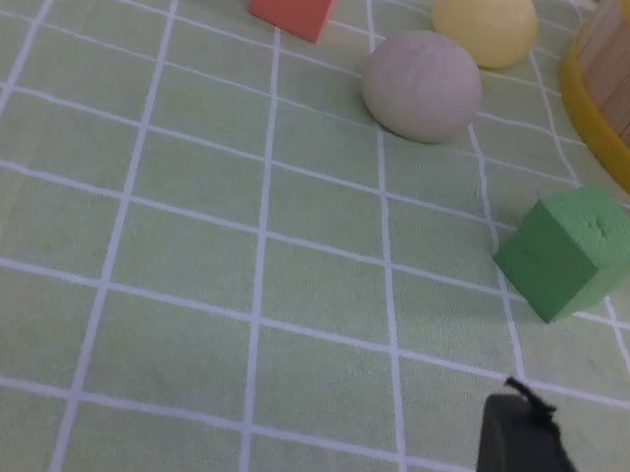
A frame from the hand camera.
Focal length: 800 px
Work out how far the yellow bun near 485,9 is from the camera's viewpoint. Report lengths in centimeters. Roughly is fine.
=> 39
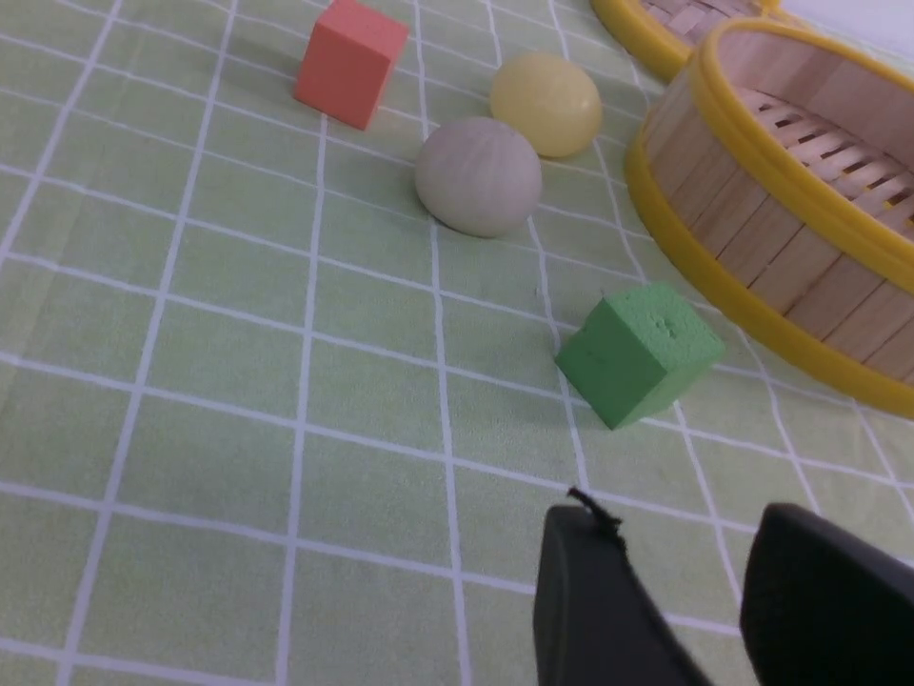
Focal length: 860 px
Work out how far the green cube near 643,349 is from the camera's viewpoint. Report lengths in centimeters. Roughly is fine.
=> 28
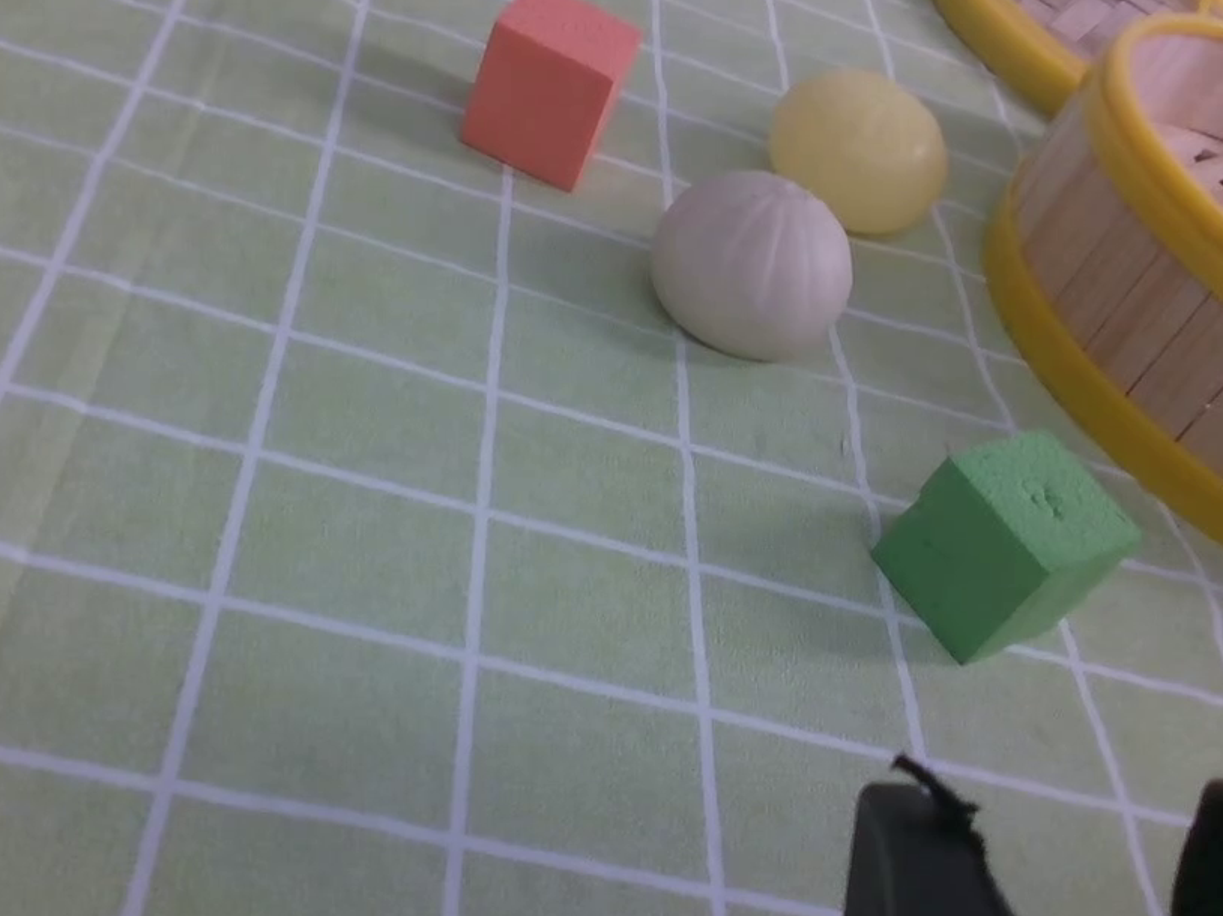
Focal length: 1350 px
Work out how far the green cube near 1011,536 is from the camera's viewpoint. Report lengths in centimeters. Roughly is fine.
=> 28
